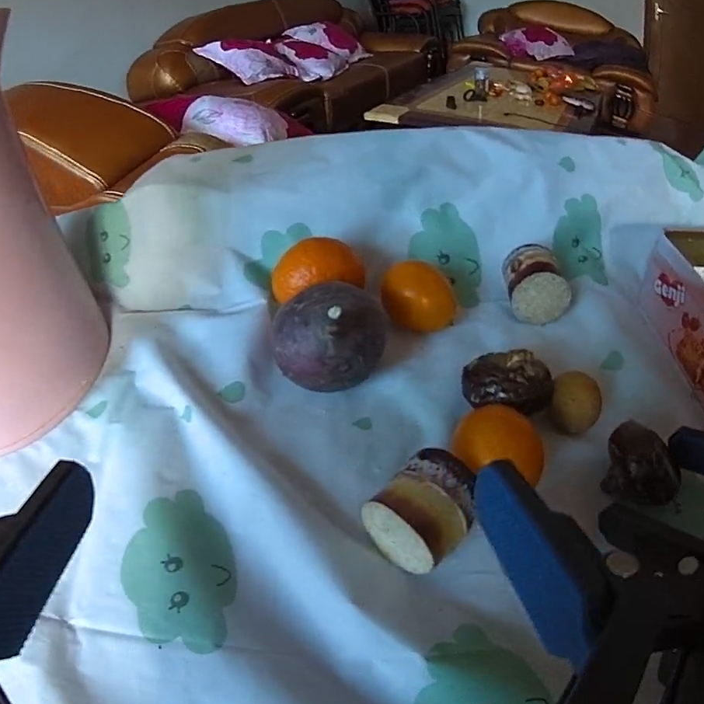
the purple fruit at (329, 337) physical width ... 4.9 cm
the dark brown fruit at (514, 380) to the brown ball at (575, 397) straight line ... 3.0 cm
